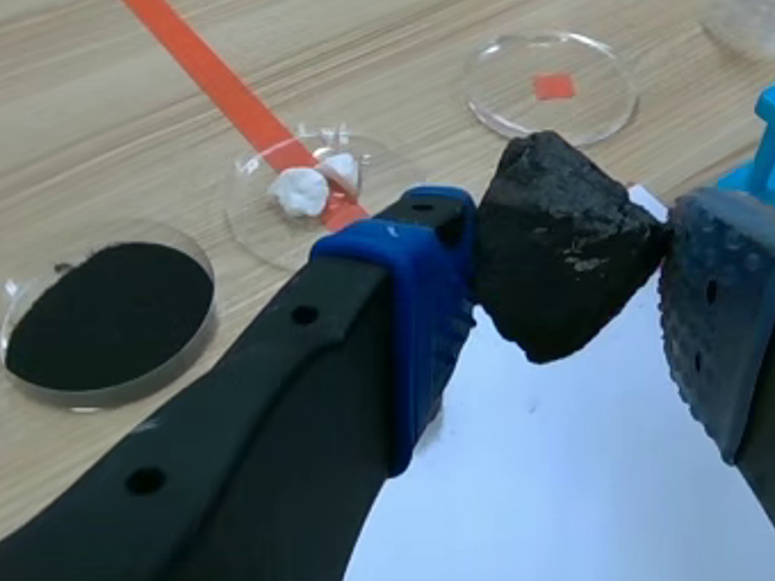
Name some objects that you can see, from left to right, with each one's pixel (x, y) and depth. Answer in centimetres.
dish of black powder: [115, 317], 35.9 cm
clear glass dish: [254, 219], 40.6 cm
white rock: [299, 192], 40.0 cm
white rock: [345, 169], 41.3 cm
clear glass dish: [577, 87], 48.0 cm

